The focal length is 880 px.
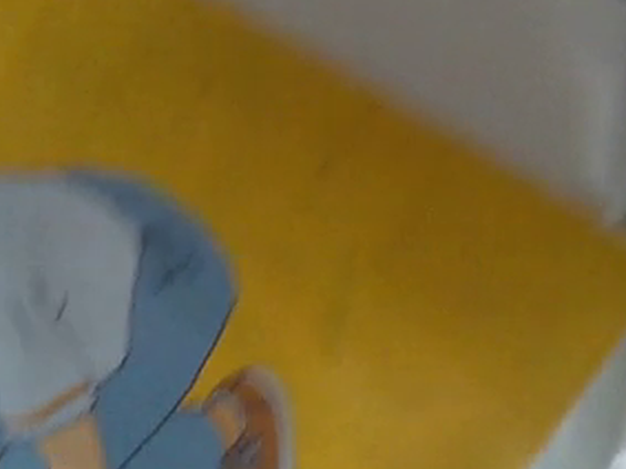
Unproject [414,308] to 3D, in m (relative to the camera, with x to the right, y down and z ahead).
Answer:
(0.014, 0.010, 0.121)

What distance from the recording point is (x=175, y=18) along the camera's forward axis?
0.406ft

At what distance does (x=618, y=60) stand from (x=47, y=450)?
0.355ft

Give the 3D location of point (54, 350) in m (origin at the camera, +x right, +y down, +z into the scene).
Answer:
(-0.040, 0.018, 0.139)

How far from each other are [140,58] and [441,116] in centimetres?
4.7

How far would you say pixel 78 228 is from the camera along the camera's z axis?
0.135 m

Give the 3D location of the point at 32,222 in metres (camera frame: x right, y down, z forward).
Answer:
(-0.043, -0.002, 0.136)

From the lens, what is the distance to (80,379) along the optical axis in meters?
0.139

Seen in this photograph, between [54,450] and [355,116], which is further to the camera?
[54,450]

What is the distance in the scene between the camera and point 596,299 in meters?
0.111

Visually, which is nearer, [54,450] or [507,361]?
[507,361]

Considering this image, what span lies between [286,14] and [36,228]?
0.051m

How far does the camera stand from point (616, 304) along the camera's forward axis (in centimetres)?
11.0

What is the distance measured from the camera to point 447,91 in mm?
136

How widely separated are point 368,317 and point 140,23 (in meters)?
0.053

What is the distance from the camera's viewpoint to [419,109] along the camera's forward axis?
137mm

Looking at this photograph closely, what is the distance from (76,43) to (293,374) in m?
0.058

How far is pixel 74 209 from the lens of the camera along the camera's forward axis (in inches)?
5.29

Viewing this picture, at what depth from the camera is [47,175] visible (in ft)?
0.439

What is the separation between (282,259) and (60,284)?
36 mm
